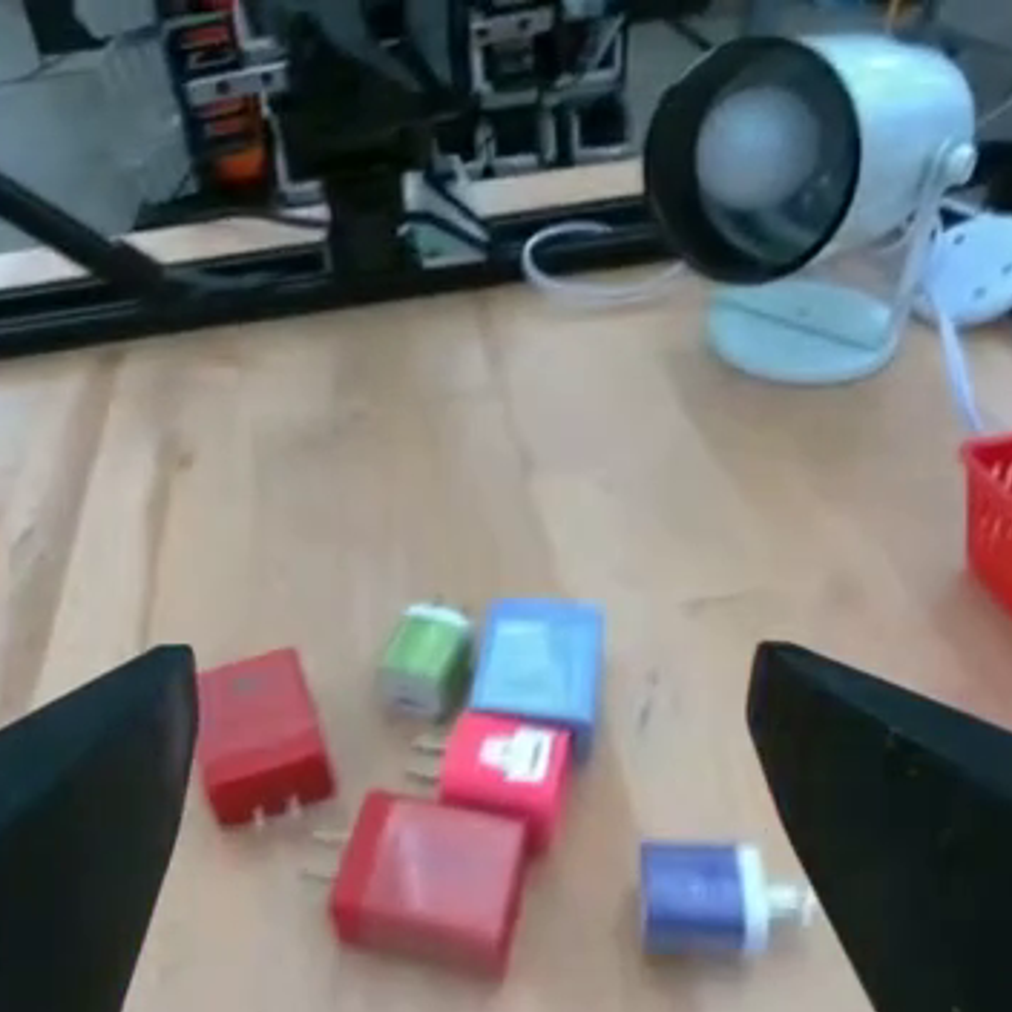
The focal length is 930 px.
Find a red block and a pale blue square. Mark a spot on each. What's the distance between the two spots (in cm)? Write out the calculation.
Red block: pixel (263, 728), depth ~ 33.5 cm
Pale blue square: pixel (541, 662), depth ~ 34.1 cm
Difference across the image ~ 10.4 cm
Depth difference = 34.1 - 33.5 = 0.6 cm
Straight-line distance = sqrt(difference across the image**2 + depth difference**2) = sqrt(10.4**2 + 0.6**2) = 10.4 cm
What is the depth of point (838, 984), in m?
0.27
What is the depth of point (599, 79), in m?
1.98
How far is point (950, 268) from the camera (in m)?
0.52
